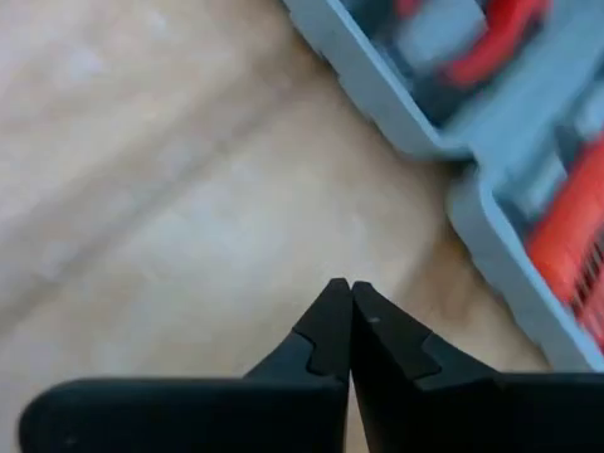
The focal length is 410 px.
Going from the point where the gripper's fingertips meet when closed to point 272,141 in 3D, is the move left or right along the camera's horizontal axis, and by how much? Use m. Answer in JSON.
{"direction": "left", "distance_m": 0.023}

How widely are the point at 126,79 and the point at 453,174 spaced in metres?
0.12

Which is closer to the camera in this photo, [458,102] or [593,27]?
[458,102]

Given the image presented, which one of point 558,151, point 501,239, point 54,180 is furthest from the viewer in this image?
point 558,151

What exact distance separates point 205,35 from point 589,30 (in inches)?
6.96

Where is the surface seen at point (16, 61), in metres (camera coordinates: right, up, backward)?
(-0.072, 0.042, -0.105)

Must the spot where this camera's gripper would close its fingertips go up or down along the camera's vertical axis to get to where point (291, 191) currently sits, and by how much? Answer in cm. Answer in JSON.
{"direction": "up", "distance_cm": 3.1}

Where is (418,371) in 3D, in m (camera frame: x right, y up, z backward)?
(0.017, -0.022, -0.059)

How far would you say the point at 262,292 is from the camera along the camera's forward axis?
12.0 centimetres

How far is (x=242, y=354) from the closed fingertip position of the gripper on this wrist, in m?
0.04

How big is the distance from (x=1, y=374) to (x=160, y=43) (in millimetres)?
96

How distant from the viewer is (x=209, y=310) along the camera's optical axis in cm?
11.3

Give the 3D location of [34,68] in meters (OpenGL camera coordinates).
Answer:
(-0.069, 0.041, -0.107)

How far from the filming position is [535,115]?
152 millimetres

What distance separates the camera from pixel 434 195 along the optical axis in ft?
0.51

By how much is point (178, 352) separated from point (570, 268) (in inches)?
5.36

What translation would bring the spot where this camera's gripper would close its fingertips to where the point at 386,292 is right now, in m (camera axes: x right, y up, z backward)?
(0.015, -0.002, -0.029)

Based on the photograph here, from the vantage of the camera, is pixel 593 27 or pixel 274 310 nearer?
pixel 274 310

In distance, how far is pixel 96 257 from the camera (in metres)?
0.10

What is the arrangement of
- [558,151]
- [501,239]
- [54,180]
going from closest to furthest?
[54,180] → [501,239] → [558,151]

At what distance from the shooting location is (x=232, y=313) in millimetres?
115

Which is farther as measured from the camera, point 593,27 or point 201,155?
point 593,27

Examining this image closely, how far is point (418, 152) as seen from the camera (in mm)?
133

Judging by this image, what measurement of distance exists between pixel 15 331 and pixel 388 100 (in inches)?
4.61

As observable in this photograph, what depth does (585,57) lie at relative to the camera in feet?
0.59

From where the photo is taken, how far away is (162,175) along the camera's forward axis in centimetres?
11.5

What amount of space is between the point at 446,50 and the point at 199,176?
10.4cm
